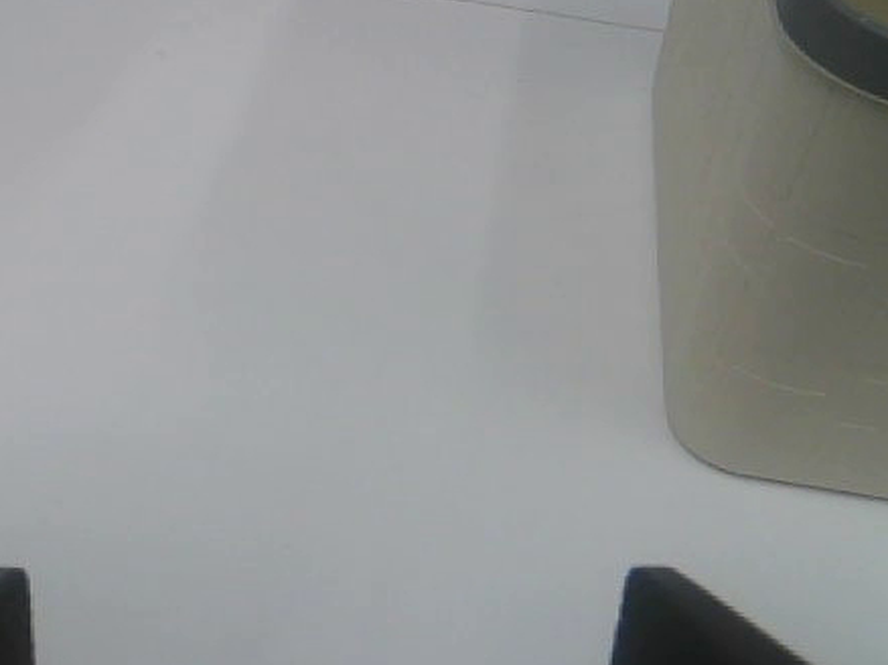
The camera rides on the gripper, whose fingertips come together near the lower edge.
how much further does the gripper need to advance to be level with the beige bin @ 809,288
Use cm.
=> 23 cm
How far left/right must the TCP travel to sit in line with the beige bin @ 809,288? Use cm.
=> right 17 cm
